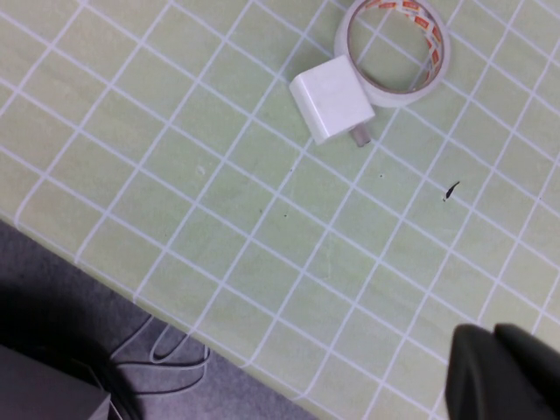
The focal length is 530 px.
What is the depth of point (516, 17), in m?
0.49
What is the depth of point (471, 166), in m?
0.46
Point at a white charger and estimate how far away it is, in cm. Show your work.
Location: (332, 98)
Endpoints: (306, 121), (364, 94)
Size in pixels = √((364 - 306)² + (121 - 94)²) = 64 px
True size ≈ 4.9 cm
Depth = focal length × true size / size in pixels = 530 × 4.9 / 64 = 40.6 cm
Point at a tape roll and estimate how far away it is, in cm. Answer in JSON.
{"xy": [394, 36], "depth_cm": 45.5}
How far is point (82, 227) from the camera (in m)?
0.38
